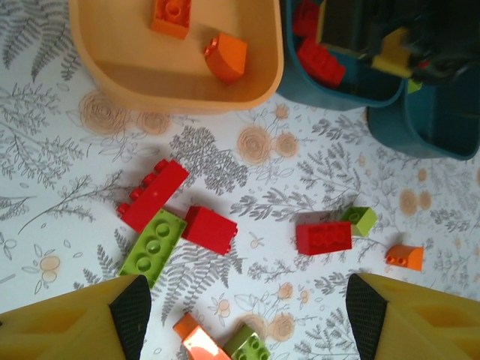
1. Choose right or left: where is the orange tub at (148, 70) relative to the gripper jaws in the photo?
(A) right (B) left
B
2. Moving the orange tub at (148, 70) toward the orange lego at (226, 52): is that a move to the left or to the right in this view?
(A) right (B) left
A
